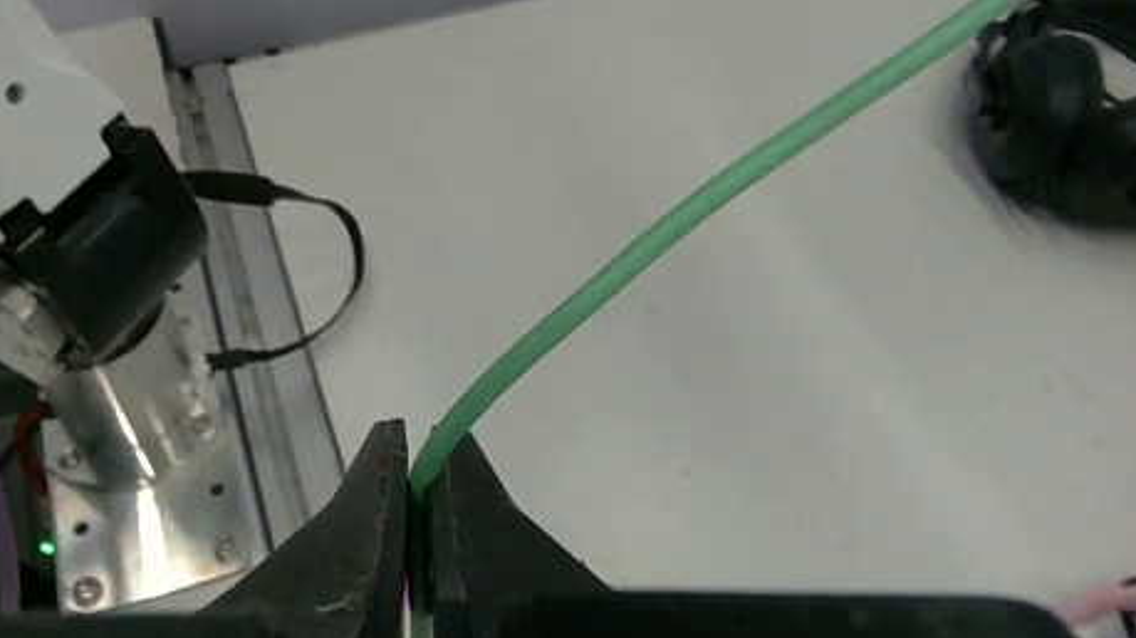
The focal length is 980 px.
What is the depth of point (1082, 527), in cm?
41.9
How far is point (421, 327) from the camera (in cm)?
49.4
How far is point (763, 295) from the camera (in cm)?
50.2
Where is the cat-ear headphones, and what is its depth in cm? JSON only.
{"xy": [1075, 152], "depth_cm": 49.2}
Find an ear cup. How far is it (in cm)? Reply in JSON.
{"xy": [1043, 87], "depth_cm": 50.2}
